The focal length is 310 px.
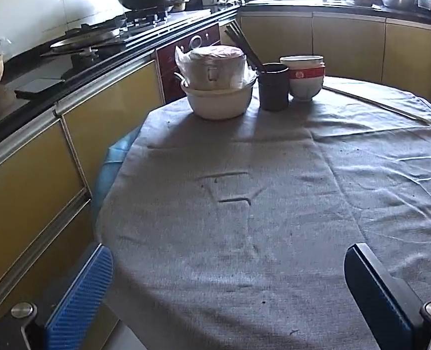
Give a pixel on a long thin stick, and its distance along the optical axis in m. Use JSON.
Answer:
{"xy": [392, 109], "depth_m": 0.685}

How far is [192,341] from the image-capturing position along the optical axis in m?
0.304

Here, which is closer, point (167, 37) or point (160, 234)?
point (160, 234)

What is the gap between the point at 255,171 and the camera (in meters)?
0.534

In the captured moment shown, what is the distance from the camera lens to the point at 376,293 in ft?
0.275

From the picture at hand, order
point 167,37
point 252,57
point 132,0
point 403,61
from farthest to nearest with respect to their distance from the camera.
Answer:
point 403,61, point 132,0, point 167,37, point 252,57

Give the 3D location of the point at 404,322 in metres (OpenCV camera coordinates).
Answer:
(0.052, 0.042, 0.067)

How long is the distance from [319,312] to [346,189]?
0.230 metres

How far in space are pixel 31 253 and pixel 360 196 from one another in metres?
0.644

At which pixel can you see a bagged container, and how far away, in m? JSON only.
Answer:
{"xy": [217, 83], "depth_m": 0.661}

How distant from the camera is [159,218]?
461 mm

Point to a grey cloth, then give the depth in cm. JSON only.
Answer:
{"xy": [277, 218], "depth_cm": 43.5}

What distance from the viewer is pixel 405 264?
0.330 metres

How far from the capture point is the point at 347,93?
77.8cm

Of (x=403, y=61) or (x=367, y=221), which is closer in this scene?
(x=367, y=221)

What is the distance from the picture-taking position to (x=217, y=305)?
0.328 m

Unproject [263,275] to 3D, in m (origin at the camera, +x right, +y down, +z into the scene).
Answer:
(0.058, 0.123, 0.358)

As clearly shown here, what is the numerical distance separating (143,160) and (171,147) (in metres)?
0.068

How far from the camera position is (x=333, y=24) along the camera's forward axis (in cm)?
147.9

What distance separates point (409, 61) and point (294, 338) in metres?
1.713
